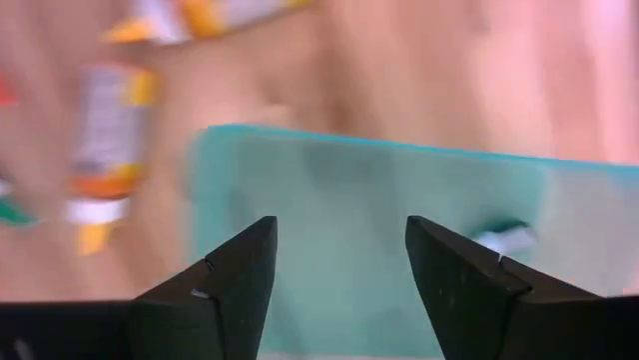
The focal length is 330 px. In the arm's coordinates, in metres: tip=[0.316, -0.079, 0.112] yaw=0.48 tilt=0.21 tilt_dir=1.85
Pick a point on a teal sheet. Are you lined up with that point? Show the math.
Teal sheet: at (340, 186)
Spot straight below the gripper: (325, 179)
Offset right in the picture: about 0.012 m
Offset up in the picture: about -0.006 m
Picture right, in the arm's axes = (cos(yaw), sin(yaw)) = (cos(0.48), sin(0.48)) = (0.887, 0.462)
Picture up, in the arm's axes = (-sin(yaw), cos(yaw)) = (-0.462, 0.887)
Move = offset right * picture right + offset up * picture up = 0.012 * (0.887, 0.462) + (-0.006) * (-0.462, 0.887) = (0.013, 0.000) m
New position = tip + move = (0.316, -0.079) + (0.013, 0.000) = (0.329, -0.079) m
Distance to move = sqrt(0.013^2 + 0.000^2) = 0.013 m
Lined up (within 0.02 m)? 0.013 < 0.02, so yes
